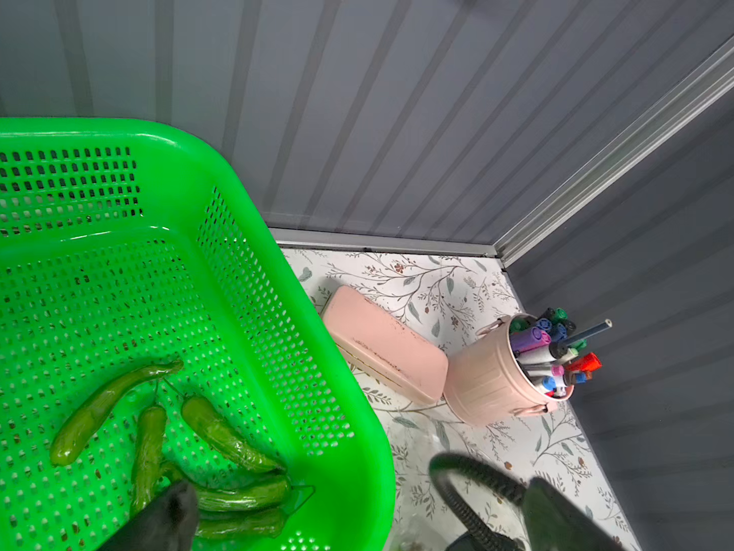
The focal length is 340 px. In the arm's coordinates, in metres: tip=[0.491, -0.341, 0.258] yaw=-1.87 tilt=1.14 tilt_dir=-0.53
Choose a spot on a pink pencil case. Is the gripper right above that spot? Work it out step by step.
Pink pencil case: at (386, 347)
Where the gripper would land: (228, 536)
Offset right in the picture ≈ 0.134 m
Offset up in the picture ≈ 0.169 m
Picture right, in the arm's axes = (cos(yaw), sin(yaw)) = (cos(-1.87), sin(-1.87)) = (-0.295, -0.956)
Picture up, in the arm's axes = (-sin(yaw), cos(yaw)) = (0.956, -0.295)
Move = offset right × picture right + offset up × picture up = 0.134 × (-0.295, -0.956) + 0.169 × (0.956, -0.295) = (0.122, -0.178) m
Goal = tip + move = (0.491, -0.341) + (0.122, -0.178) = (0.613, -0.519) m
Distance to move = √(0.122² + (-0.178)²) = 0.216 m
Lined up (within 0.02 m)? 0.216 ≥ 0.02, so no
